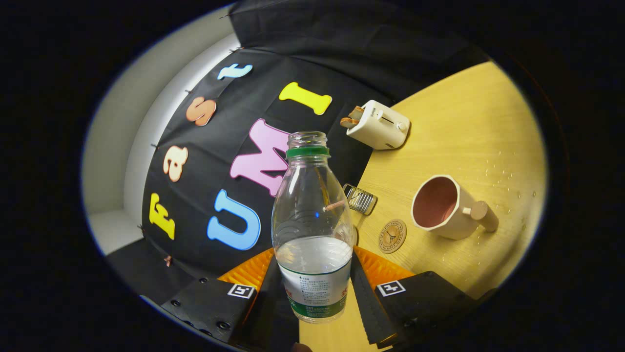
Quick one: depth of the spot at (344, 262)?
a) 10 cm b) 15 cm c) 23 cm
a

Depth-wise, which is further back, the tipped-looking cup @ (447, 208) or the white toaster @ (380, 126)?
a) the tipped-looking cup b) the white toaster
b

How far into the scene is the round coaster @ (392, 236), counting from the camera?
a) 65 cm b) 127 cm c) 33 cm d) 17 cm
c

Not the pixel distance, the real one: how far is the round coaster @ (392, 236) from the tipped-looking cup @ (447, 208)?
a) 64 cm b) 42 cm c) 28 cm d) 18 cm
d

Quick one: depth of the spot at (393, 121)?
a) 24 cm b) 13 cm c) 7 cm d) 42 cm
d

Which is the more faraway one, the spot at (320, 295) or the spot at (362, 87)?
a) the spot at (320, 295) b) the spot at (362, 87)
b

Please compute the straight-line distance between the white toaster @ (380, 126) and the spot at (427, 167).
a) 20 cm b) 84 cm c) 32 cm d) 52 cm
a

